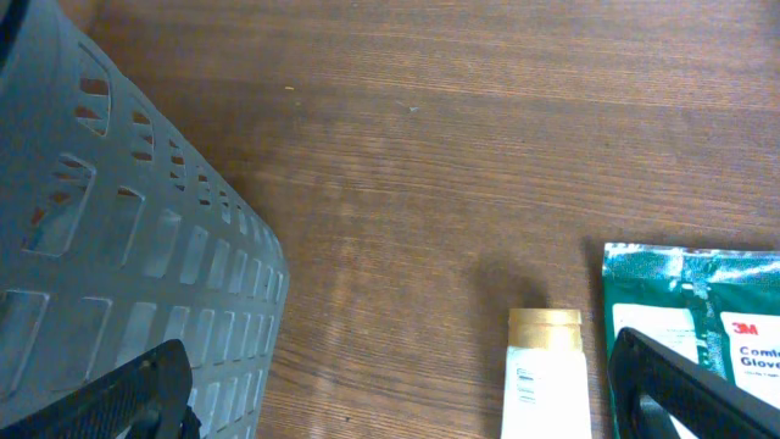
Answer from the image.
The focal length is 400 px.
- If the green packet at x=695, y=296 were moved to the opposite side of the gripper, would it then be to the left of the gripper from the camera's view?
- Yes
- With the camera turning rightward, would whatever is at the centre of the current view leave the shot later or earlier than the green packet at x=695, y=296?
- Earlier
